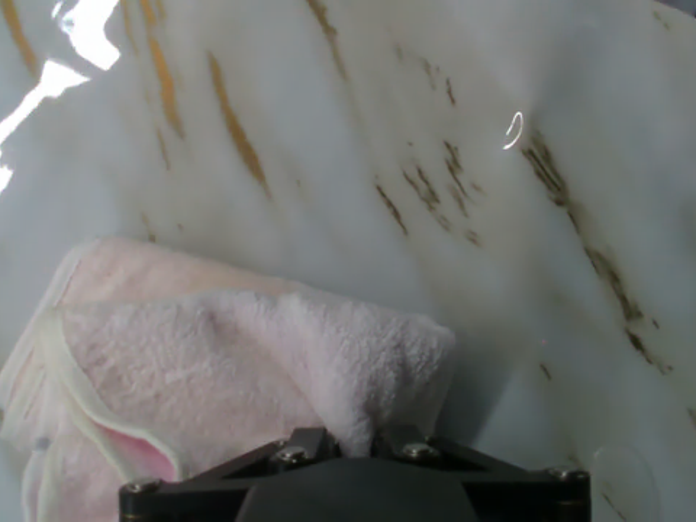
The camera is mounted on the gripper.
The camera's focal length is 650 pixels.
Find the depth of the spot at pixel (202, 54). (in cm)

31.9

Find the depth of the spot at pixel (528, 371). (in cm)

30.7

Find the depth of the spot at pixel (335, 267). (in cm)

31.2

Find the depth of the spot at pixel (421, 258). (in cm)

31.1

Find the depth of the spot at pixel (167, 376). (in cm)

20.4

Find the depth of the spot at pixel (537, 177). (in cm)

31.2

